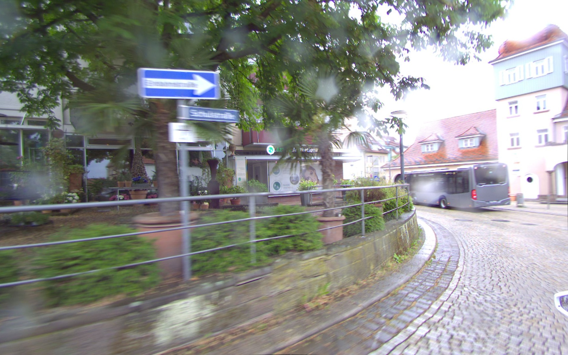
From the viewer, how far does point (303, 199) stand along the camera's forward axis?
14.3 m

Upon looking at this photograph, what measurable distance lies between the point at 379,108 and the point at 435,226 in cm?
764

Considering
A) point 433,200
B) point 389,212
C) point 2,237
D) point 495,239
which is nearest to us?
point 2,237

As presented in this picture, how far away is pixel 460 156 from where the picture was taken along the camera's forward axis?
33.6m

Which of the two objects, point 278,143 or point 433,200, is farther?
point 433,200

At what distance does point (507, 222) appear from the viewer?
1318 cm

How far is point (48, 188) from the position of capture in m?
10.7

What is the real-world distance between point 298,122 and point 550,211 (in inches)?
734

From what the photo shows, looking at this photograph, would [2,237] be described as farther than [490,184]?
No

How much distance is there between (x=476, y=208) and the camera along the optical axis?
20.2 m

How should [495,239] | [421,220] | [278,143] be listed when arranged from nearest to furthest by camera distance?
[278,143]
[495,239]
[421,220]

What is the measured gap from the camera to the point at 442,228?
36.1ft

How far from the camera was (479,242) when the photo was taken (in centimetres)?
819

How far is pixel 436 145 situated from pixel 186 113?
128ft

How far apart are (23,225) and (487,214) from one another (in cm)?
2053

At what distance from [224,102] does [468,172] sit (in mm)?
19714

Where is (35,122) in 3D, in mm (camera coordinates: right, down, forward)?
(-10264, -2232, 11943)

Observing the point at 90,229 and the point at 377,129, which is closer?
the point at 377,129

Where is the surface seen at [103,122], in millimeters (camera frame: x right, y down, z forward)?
(-1970, -594, 3140)

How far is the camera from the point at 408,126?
5.38 metres

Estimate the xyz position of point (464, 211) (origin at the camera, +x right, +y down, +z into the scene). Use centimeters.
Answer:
(1152, 196, 1880)

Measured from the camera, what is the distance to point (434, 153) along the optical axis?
1465 inches

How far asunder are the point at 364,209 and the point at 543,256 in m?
4.70
